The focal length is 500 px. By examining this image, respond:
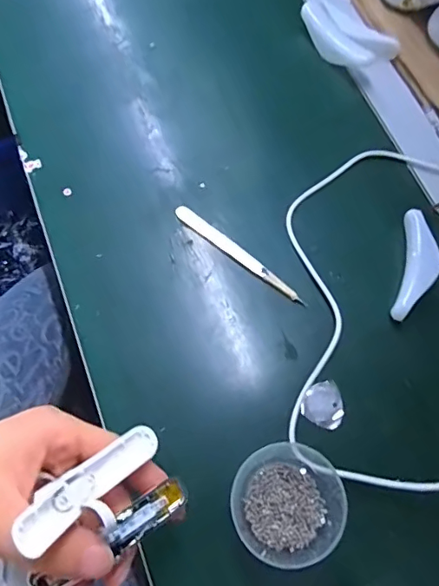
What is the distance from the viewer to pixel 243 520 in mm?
308

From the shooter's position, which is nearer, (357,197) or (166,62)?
(357,197)

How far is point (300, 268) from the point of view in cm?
38.8

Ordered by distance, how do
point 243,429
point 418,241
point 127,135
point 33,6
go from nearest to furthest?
point 243,429, point 418,241, point 127,135, point 33,6

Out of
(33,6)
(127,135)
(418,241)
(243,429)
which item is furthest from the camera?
(33,6)

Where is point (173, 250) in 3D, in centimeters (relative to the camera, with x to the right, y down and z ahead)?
(-3.6, -3.3, 39.5)

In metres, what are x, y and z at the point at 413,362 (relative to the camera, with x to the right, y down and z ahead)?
(0.140, 0.050, 0.362)

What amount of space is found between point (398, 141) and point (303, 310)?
0.175m

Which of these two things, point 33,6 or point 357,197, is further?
point 33,6

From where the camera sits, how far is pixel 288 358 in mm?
363

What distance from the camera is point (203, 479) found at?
32.5 centimetres

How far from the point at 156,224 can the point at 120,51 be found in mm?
186

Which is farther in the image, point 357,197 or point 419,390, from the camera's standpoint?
point 357,197

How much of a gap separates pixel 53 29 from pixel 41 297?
11.90 inches

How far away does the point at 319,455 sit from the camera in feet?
1.080

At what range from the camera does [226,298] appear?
38.1 cm

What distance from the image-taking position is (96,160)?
1.400ft

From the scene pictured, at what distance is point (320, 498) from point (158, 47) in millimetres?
408

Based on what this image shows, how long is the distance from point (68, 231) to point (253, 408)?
0.203 m

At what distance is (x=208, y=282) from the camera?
387 millimetres

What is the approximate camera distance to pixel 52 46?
1.528 feet

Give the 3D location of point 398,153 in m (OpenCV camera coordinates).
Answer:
(0.151, -0.118, 0.421)
